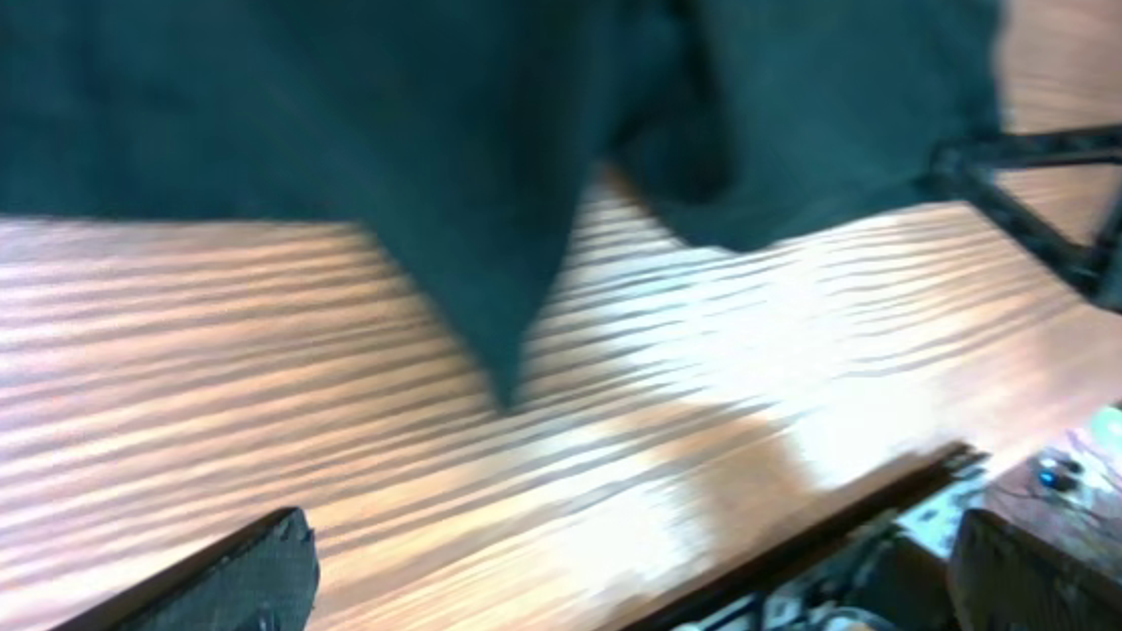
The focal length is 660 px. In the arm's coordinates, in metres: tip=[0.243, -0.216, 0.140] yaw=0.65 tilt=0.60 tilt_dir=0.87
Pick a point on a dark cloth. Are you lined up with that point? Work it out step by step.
Dark cloth: pixel (390, 84)
Where the gripper would land if lowered vertically: (375, 280)
Offset right in the picture ≈ 0.011 m
Offset up in the picture ≈ 0.062 m
Picture right, in the arm's axes = (cos(yaw), sin(yaw)) = (cos(0.65), sin(0.65)) = (0.796, 0.605)
Picture up, in the arm's axes = (-sin(yaw), cos(yaw)) = (-0.605, 0.796)
Move = offset right · picture right + offset up · picture up = 0.011 · (0.796, 0.605) + 0.062 · (-0.605, 0.796) = (-0.029, 0.056) m
New position = tip + move = (0.243, -0.216) + (-0.029, 0.056) = (0.214, -0.160) m
Length of the move = √((-0.029)² + 0.056²) = 0.063 m
Lined up (within 0.02 m)? 0.063 ≥ 0.02, so no
